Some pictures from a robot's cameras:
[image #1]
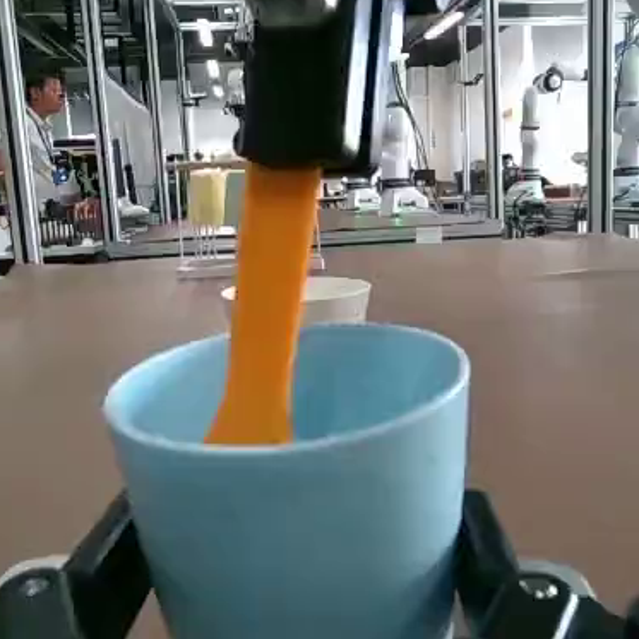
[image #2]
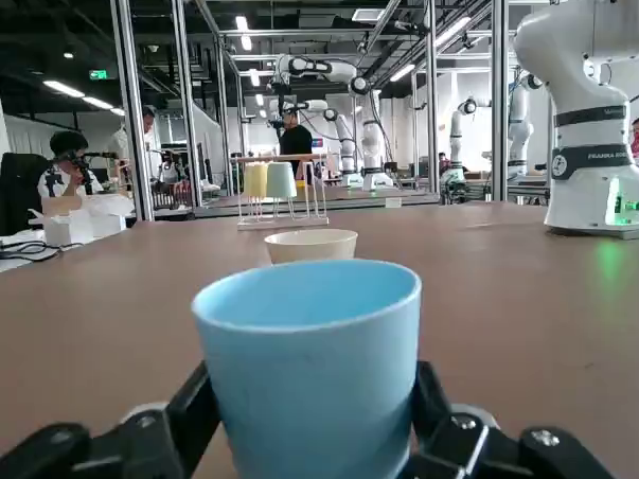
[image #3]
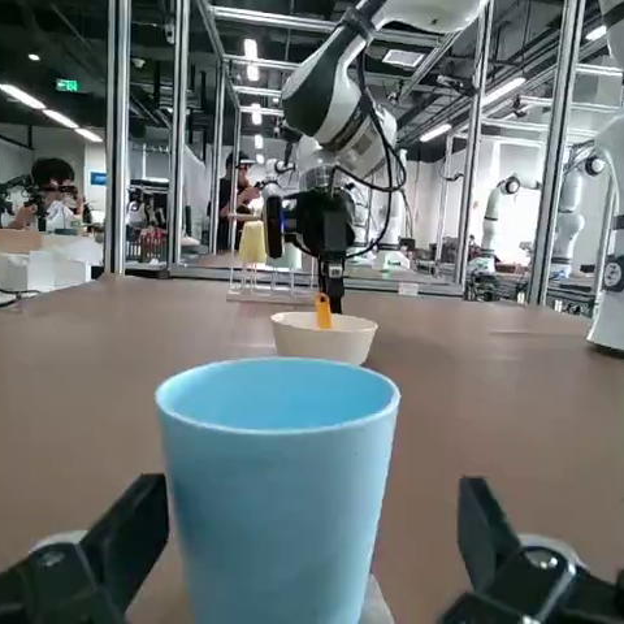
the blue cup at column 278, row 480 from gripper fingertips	33 mm
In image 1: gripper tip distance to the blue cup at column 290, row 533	53 mm
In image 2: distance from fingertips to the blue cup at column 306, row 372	56 mm
